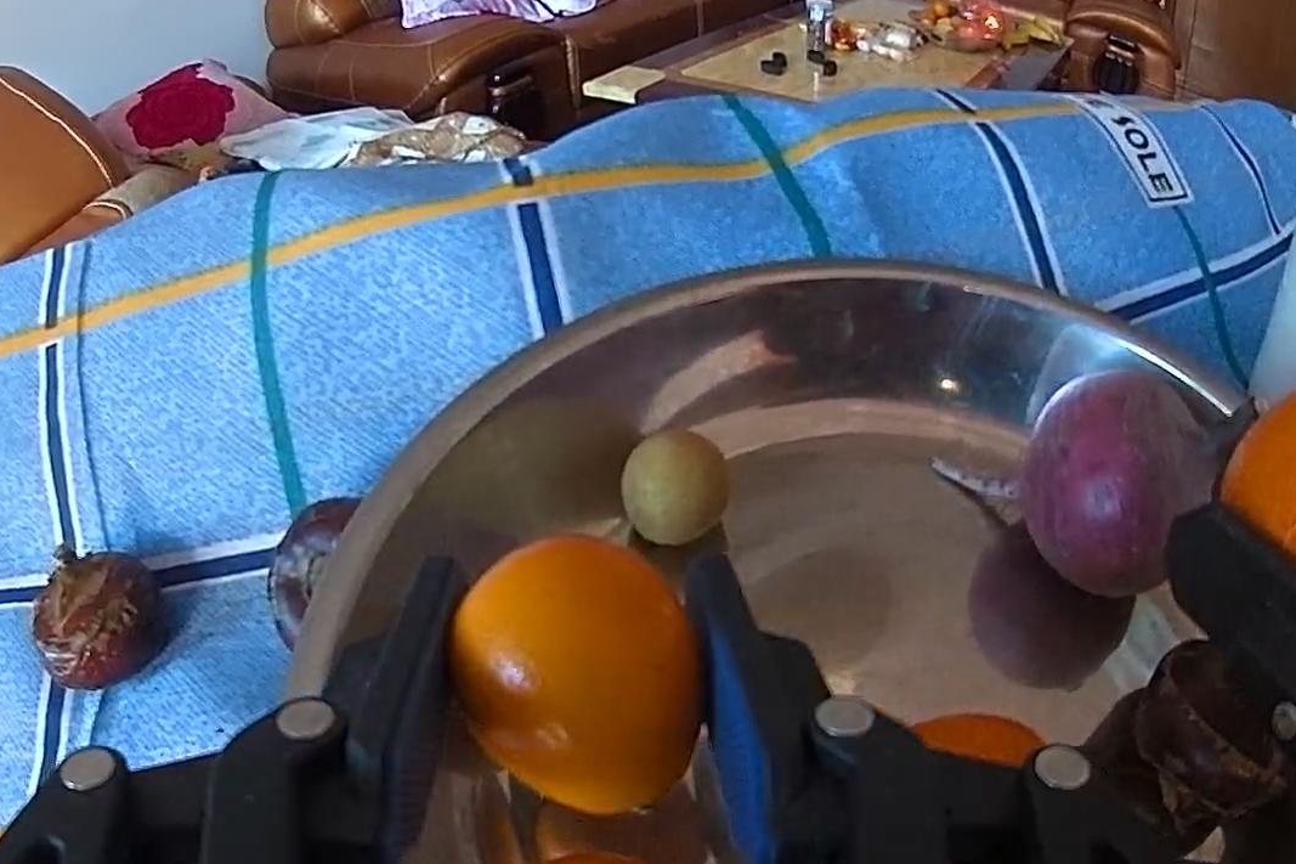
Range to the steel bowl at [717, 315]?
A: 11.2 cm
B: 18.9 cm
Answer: B
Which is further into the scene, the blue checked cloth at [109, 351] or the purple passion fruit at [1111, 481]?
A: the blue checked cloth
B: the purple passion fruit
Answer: A
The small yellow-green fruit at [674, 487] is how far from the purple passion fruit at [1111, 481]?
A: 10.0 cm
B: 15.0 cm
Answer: A
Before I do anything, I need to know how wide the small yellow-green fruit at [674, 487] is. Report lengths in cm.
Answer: 2.6 cm.
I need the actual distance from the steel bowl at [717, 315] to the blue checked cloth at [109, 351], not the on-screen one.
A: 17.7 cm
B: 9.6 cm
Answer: A
